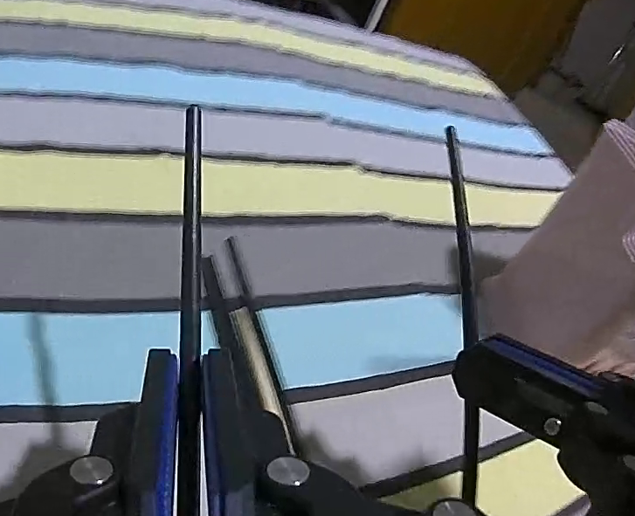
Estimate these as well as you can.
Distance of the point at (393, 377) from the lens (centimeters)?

approx. 26.7 cm

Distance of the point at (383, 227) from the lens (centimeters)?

approx. 34.1 cm

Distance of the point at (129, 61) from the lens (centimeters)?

approx. 34.9 cm

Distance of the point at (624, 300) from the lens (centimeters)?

approx. 24.2 cm

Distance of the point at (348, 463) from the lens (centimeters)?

approx. 22.6 cm

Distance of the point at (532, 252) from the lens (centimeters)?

approx. 31.3 cm

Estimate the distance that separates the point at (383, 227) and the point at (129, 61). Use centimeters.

approx. 21.2 cm

